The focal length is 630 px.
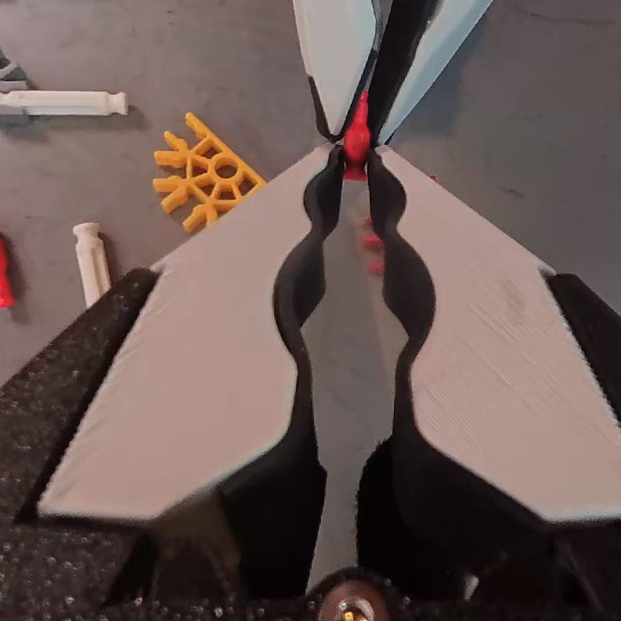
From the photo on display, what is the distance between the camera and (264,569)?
15.9 cm

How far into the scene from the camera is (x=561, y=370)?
8.0 centimetres

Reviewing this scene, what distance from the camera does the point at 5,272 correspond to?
0.16m

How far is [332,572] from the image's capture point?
0.16 meters

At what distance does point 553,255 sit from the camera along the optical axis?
179 millimetres

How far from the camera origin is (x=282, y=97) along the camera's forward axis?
17.9 cm

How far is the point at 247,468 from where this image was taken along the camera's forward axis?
7.2 cm

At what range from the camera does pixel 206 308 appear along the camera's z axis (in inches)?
3.63

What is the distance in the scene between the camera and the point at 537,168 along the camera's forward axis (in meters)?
0.18
